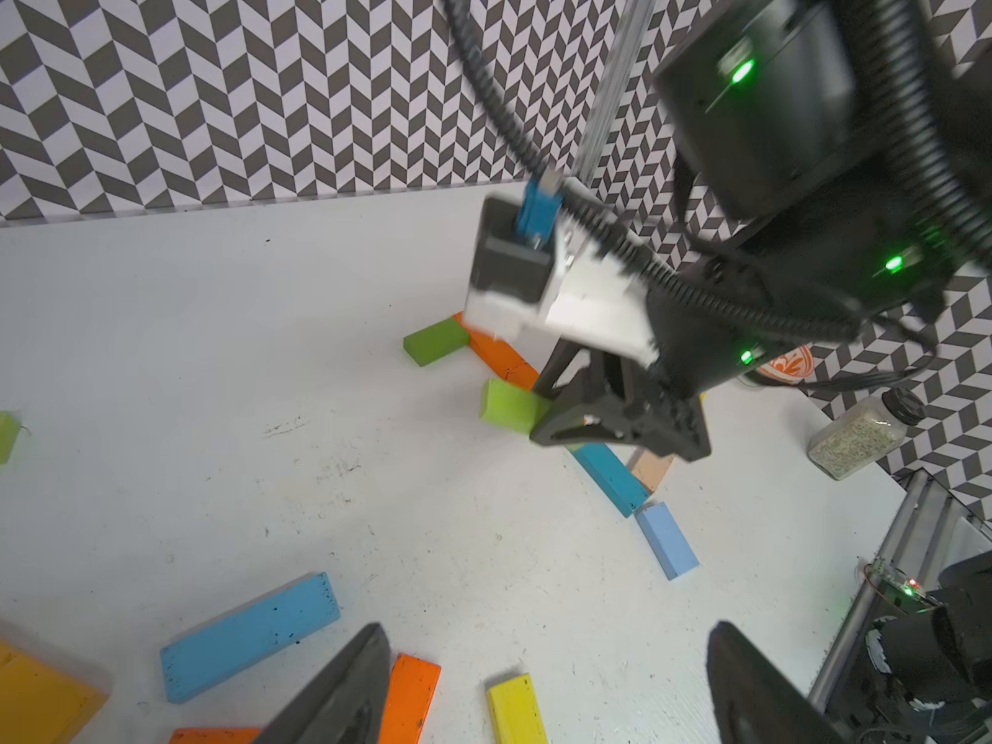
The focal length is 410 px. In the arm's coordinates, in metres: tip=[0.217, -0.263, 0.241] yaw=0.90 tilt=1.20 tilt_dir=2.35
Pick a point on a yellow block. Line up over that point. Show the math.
Yellow block: pixel (513, 695)
Where the gripper would land: (426, 726)
Gap right in the image: about 0.052 m
Gap up in the image: about 0.016 m
Image right, in the arm's axes = (cos(yaw), sin(yaw)) = (cos(0.90), sin(0.90)) = (0.622, 0.783)
Image up, in the arm's axes = (-sin(yaw), cos(yaw)) = (-0.783, 0.622)
Move = gap right * image right + gap up * image up = 0.052 * (0.622, 0.783) + 0.016 * (-0.783, 0.622) = (0.020, 0.051) m
Goal = tip + move = (0.217, -0.263) + (0.020, 0.051) = (0.237, -0.212) m
Distance to move = sqrt(0.020^2 + 0.051^2) = 0.055 m
Lined up before the move (within 0.02 m)? 0.055 >= 0.02, so no
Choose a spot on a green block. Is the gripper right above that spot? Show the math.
Green block: pixel (434, 342)
Where the gripper would land: (426, 726)
Gap right in the image: about -0.039 m
Gap up in the image: about 0.295 m
Image right, in the arm's axes = (cos(yaw), sin(yaw)) = (cos(0.90), sin(0.90)) = (0.622, 0.783)
Image up, in the arm's axes = (-sin(yaw), cos(yaw)) = (-0.783, 0.622)
Move = gap right * image right + gap up * image up = -0.039 * (0.622, 0.783) + 0.295 * (-0.783, 0.622) = (-0.255, 0.153) m
Goal = tip + move = (0.217, -0.263) + (-0.255, 0.153) = (-0.038, -0.110) m
Distance to move = sqrt((-0.255)^2 + 0.153^2) = 0.297 m
Lined up (within 0.02 m)? 0.297 >= 0.02, so no
